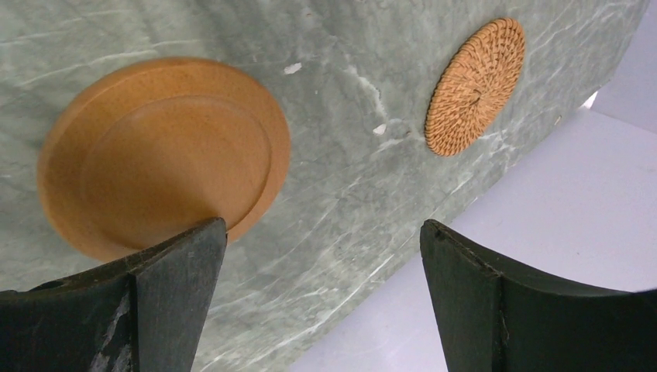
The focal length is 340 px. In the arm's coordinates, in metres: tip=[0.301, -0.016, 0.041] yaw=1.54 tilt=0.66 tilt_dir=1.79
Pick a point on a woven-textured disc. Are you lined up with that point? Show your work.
Woven-textured disc: at (479, 77)
Spot straight below the gripper: (280, 183)
Error right in the image ≈ 0.148 m
Error up in the image ≈ 0.021 m
Image right, in the arm's axes = (cos(yaw), sin(yaw)) = (cos(1.54), sin(1.54)) = (0.031, 1.000)
Image up, in the arm's axes = (-sin(yaw), cos(yaw)) = (-1.000, 0.031)
Move = error right × image right + error up × image up = 0.148 × (0.031, 1.000) + 0.021 × (-1.000, 0.031) = (-0.016, 0.149) m
Goal = tip + move = (0.301, -0.016) + (-0.016, 0.149) = (0.285, 0.133) m
Length of the move = √((-0.016)² + 0.149²) = 0.150 m
Lined up (within 0.02 m)? 0.150 ≥ 0.02, so no
